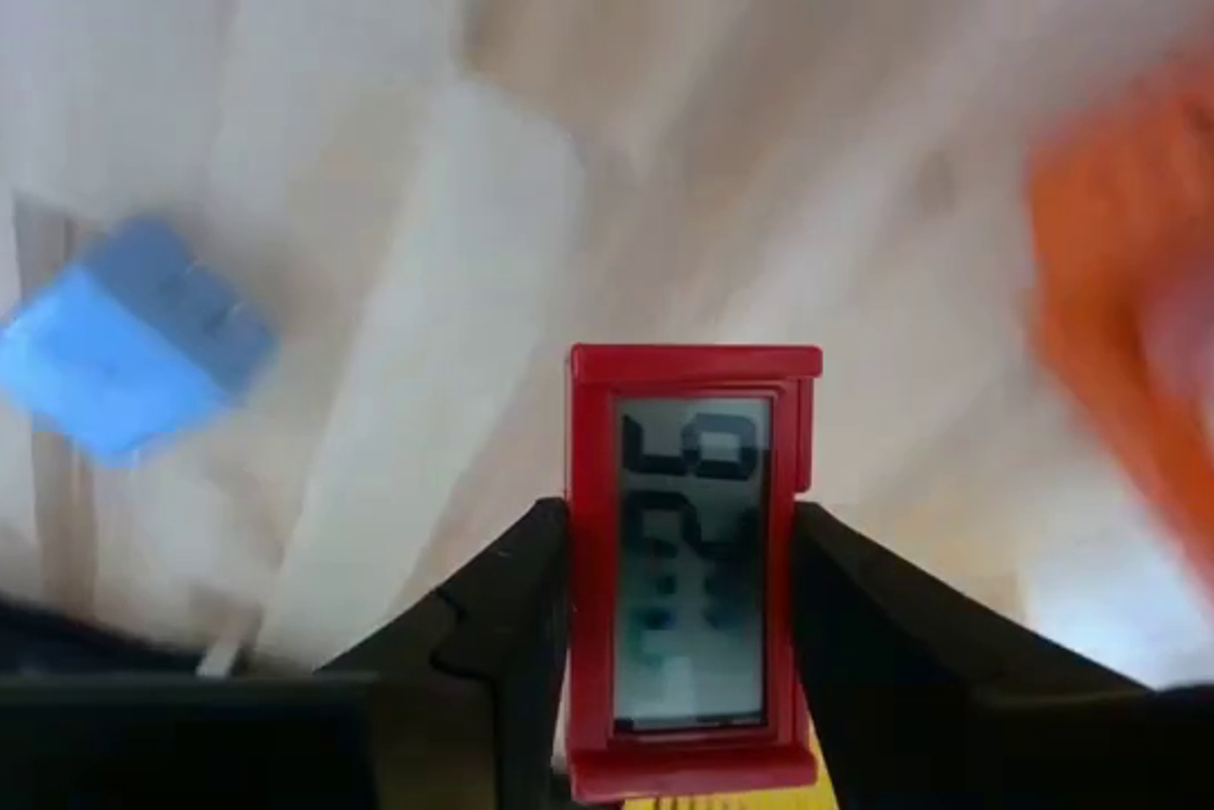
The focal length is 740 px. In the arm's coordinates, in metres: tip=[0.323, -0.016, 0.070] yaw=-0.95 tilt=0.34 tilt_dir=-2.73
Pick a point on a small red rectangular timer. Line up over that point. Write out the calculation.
Small red rectangular timer: pixel (691, 561)
Spot straight below the gripper: (678, 535)
Gap right in the picture: about 0.002 m
Gap up in the picture: about 0.005 m (measured in the arm's xy plane; from this camera angle, the point appears below the landing spot)
Picture right, in the arm's axes = (cos(yaw), sin(yaw)) = (cos(-0.95), sin(-0.95)) = (0.582, -0.813)
Picture up, in the arm's axes = (-sin(yaw), cos(yaw)) = (0.813, 0.582)
Move = gap right * picture right + gap up * picture up = 0.002 * (0.582, -0.813) + 0.005 * (0.813, 0.582) = (0.005, 0.001) m
Target = tip + move = (0.323, -0.016) + (0.005, 0.001) = (0.328, -0.015) m
Distance to move = sqrt(0.005^2 + 0.001^2) = 0.005 m
Already lined up (within 0.02 m)? 0.005 < 0.02, so yes
